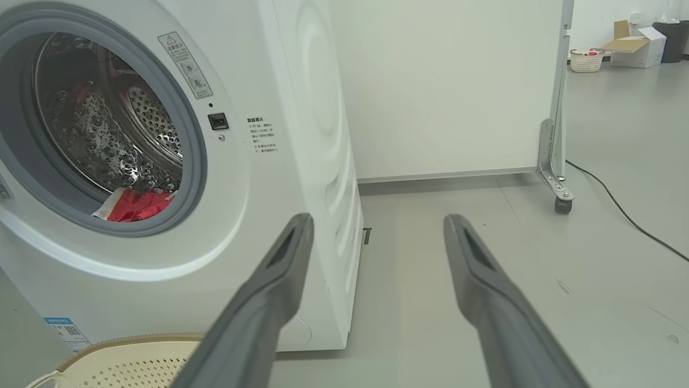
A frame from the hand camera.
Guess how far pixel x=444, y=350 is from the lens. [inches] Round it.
around 23 in
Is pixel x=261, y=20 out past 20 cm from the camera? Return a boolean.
true
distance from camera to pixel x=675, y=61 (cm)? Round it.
around 223 cm
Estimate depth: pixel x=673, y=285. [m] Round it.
around 0.63 m
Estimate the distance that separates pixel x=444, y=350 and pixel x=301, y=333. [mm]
around 268 mm
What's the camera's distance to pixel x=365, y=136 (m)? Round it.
around 1.04 m
